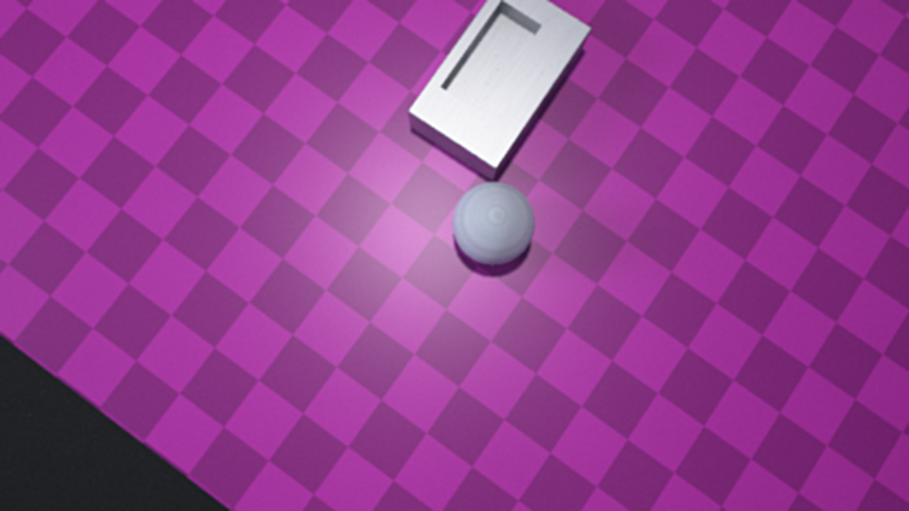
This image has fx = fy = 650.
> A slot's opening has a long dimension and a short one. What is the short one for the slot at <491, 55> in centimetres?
2
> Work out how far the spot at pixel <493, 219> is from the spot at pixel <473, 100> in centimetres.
7
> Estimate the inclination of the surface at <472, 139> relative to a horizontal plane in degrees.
1
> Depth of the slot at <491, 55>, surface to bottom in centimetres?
1
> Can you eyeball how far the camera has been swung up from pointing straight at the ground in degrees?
8
